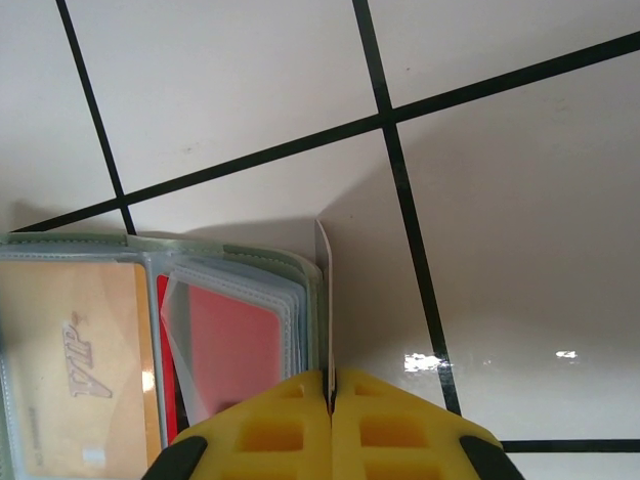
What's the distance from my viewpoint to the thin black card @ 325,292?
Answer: Approximately 125 millimeters.
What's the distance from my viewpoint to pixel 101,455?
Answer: Approximately 161 millimeters.
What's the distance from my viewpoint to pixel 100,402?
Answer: Approximately 157 millimeters.
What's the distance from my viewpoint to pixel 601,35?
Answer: Approximately 91 millimeters.
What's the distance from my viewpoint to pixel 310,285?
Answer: Approximately 120 millimeters.
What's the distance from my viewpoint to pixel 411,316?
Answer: Approximately 118 millimeters.
